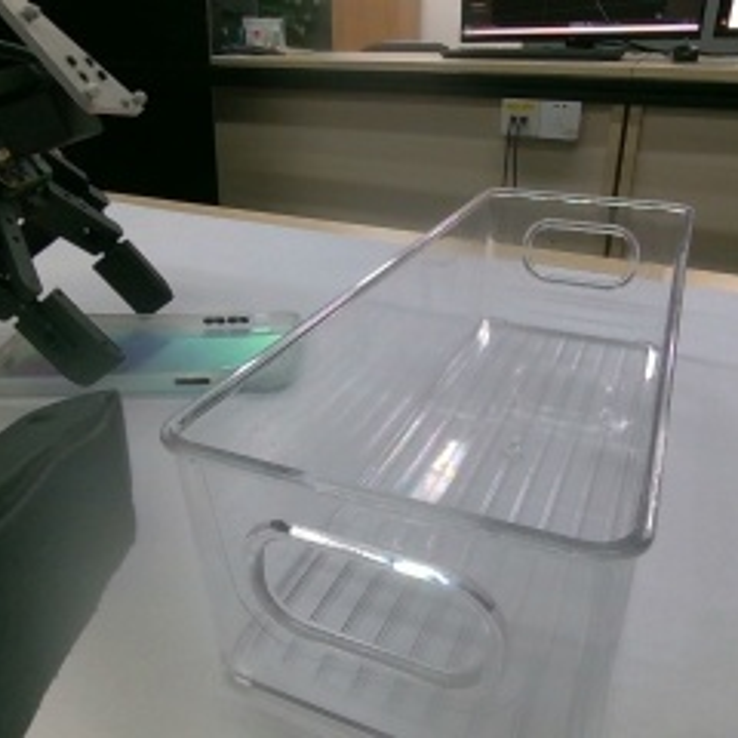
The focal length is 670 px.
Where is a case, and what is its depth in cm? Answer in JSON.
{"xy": [453, 422], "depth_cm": 28.1}
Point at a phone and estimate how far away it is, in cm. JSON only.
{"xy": [189, 349], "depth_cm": 34.3}
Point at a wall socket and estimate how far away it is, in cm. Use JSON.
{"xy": [536, 118], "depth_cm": 143.2}
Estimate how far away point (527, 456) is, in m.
0.26
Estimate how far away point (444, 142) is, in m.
1.54
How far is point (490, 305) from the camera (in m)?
0.37
